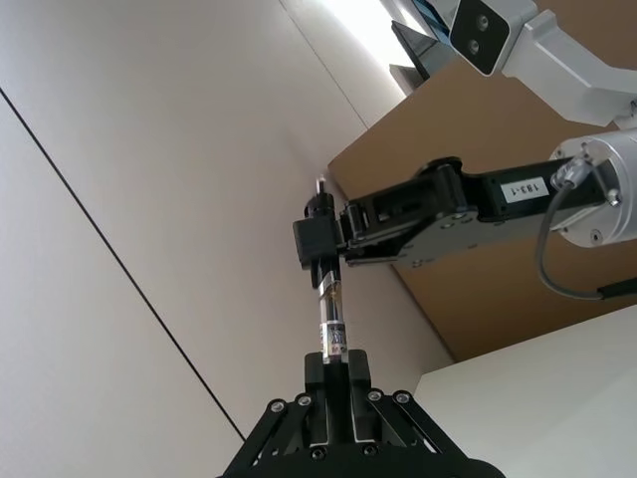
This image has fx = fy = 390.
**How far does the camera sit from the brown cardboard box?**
about 35.0 inches

